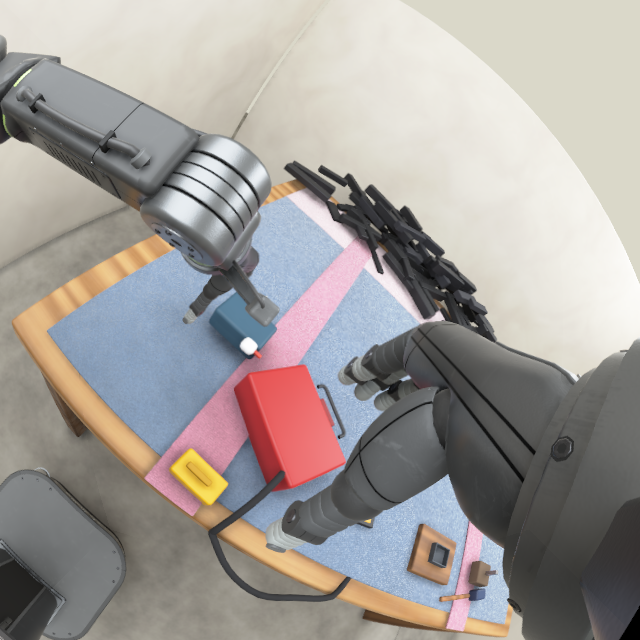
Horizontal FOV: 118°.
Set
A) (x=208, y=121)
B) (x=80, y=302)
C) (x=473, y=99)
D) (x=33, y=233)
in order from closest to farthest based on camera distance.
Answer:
(x=80, y=302) → (x=33, y=233) → (x=473, y=99) → (x=208, y=121)

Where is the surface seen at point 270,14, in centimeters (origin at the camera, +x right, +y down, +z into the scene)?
(-25.5, -157.5, 102.7)

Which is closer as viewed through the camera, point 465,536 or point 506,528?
point 506,528

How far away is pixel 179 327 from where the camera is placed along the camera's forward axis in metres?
0.586

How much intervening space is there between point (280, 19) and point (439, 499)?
224.8 centimetres

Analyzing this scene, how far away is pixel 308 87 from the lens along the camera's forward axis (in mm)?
1524

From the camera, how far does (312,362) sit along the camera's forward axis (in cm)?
75.3

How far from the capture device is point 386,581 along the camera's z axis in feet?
1.671

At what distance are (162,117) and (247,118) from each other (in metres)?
2.086

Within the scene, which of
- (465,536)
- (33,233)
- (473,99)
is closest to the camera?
(465,536)

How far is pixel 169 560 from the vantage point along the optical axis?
79.1 cm

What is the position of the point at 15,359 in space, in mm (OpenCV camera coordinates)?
(-1200, 156, 792)

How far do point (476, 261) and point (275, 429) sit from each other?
1.708 meters

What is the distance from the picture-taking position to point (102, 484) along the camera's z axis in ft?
2.658

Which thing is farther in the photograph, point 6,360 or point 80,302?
point 6,360

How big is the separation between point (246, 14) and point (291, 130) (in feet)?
2.770

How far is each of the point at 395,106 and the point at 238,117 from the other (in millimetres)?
1033

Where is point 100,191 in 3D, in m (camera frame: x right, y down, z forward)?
(-1.127, -0.660, 1.216)

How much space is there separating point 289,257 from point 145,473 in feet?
2.324

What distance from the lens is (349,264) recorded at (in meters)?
1.105

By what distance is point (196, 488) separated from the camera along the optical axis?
41.4 centimetres

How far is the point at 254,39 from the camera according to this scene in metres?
1.143

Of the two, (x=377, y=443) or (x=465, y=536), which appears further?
(x=465, y=536)
